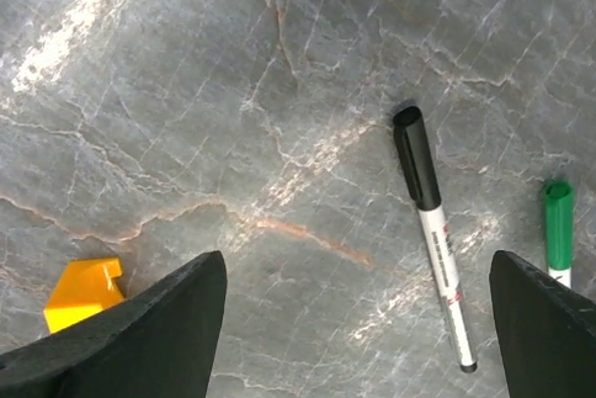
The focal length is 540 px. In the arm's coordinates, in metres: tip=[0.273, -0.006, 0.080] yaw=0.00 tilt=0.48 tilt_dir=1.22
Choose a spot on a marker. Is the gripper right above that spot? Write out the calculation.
Marker: pixel (411, 137)
Going straight down, the gripper lands at: (326, 172)
Gap right in the image ≈ 0.031 m
Gap up in the image ≈ 0.017 m
Image right, in the arm's axes = (cos(yaw), sin(yaw)) = (cos(0.00), sin(0.00)) = (1.000, 0.000)
Image up, in the arm's axes = (-sin(yaw), cos(yaw)) = (0.000, 1.000)
Move = gap right * image right + gap up * image up = 0.031 * (1.000, 0.000) + 0.017 * (0.000, 1.000) = (0.031, 0.017) m
Target = tip + move = (0.273, -0.006) + (0.031, 0.017) = (0.304, 0.011) m
Distance to move = sqrt(0.031^2 + 0.017^2) = 0.035 m
Lined up (within 0.02 m)? 0.035 >= 0.02, so no
